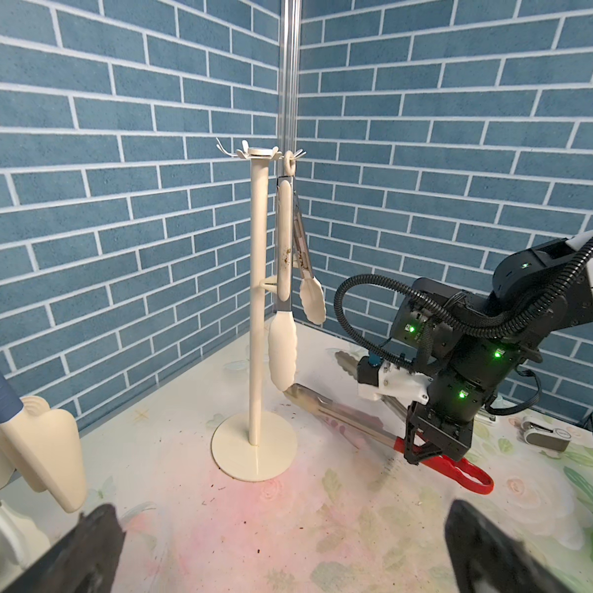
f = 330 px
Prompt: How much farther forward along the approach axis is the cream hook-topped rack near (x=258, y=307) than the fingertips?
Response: 30.7 cm

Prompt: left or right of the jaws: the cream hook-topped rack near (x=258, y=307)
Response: left

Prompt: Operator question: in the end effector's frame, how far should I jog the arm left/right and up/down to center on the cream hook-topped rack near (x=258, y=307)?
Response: 2.8 cm left; 8.7 cm down

